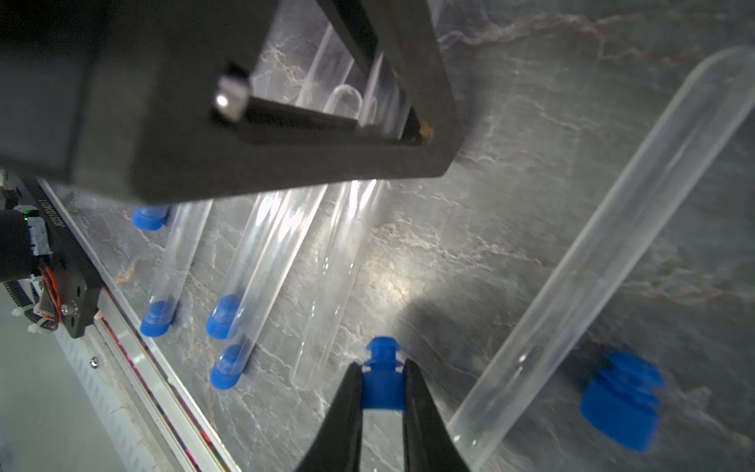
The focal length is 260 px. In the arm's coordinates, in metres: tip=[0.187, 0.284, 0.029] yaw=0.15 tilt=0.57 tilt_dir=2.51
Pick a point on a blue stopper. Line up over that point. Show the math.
Blue stopper: pixel (381, 388)
Going straight down, the gripper lands at: (399, 354)
Offset right in the image ≈ 0.006 m (as if seen from straight overhead; perspective puts the point's pixel left of the landing spot)
Offset up in the image ≈ 0.005 m (as if seen from straight overhead; perspective puts the point's pixel below the landing spot)
Image right, in the arm's axes = (cos(yaw), sin(yaw)) = (cos(0.15), sin(0.15)) = (0.989, 0.149)
Image up, in the arm's axes = (-sin(yaw), cos(yaw)) = (-0.149, 0.989)
Move = offset right × image right + offset up × image up = 0.006 × (0.989, 0.149) + 0.005 × (-0.149, 0.989) = (0.005, 0.006) m
Goal = tip + move = (0.187, 0.284) + (0.005, 0.006) = (0.192, 0.290) m
Distance to move = √(0.005² + 0.006²) = 0.008 m
Lined up before moving (within 0.02 m)? 0.008 < 0.02, so yes
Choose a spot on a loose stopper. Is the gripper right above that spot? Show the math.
Loose stopper: pixel (621, 400)
Going straight down, the gripper lands at: (399, 354)
Offset right in the image ≈ 0.069 m
Offset up in the image ≈ 0.009 m (as if seen from straight overhead; perspective puts the point's pixel below the landing spot)
Image right, in the arm's axes = (cos(yaw), sin(yaw)) = (cos(0.15), sin(0.15)) = (0.989, 0.149)
Image up, in the arm's axes = (-sin(yaw), cos(yaw)) = (-0.149, 0.989)
Move = offset right × image right + offset up × image up = 0.069 × (0.989, 0.149) + 0.009 × (-0.149, 0.989) = (0.067, 0.019) m
Goal = tip + move = (0.187, 0.284) + (0.067, 0.019) = (0.254, 0.303) m
Distance to move = √(0.067² + 0.019²) = 0.070 m
Lined up (within 0.02 m)? 0.070 ≥ 0.02, so no
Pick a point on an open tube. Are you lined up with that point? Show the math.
Open tube: pixel (604, 245)
Going straight down, the gripper lands at: (399, 354)
Offset right in the image ≈ 0.067 m
Offset up in the image ≈ 0.048 m
Image right, in the arm's axes = (cos(yaw), sin(yaw)) = (cos(0.15), sin(0.15)) = (0.989, 0.149)
Image up, in the arm's axes = (-sin(yaw), cos(yaw)) = (-0.149, 0.989)
Move = offset right × image right + offset up × image up = 0.067 × (0.989, 0.149) + 0.048 × (-0.149, 0.989) = (0.059, 0.057) m
Goal = tip + move = (0.187, 0.284) + (0.059, 0.057) = (0.246, 0.341) m
Distance to move = √(0.059² + 0.057²) = 0.082 m
Lined up (within 0.02 m)? 0.082 ≥ 0.02, so no
